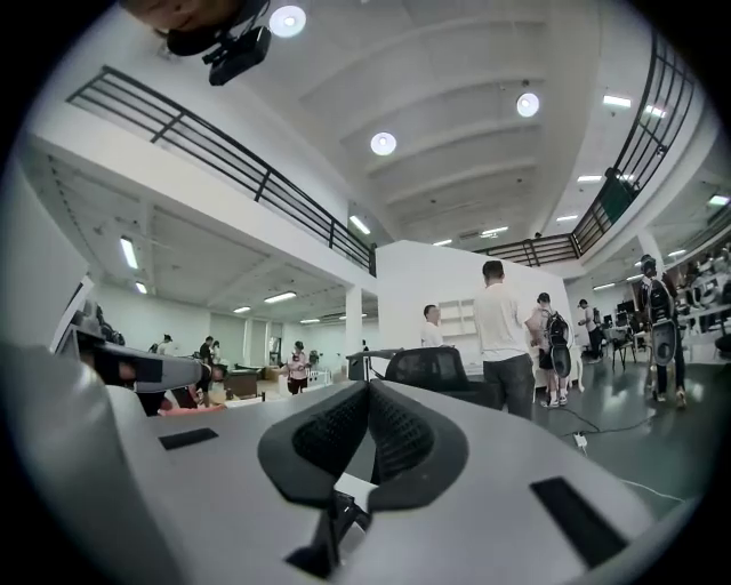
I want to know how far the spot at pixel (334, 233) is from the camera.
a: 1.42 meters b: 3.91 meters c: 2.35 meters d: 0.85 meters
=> b
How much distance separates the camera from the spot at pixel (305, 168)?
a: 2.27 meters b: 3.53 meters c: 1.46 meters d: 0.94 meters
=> b
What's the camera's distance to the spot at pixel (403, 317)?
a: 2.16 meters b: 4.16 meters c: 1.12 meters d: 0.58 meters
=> b
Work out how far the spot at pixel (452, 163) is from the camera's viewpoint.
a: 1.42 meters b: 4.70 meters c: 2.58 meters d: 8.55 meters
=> b
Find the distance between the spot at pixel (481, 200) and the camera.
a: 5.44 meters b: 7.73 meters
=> a
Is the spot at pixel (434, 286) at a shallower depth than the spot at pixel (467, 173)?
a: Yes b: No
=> a
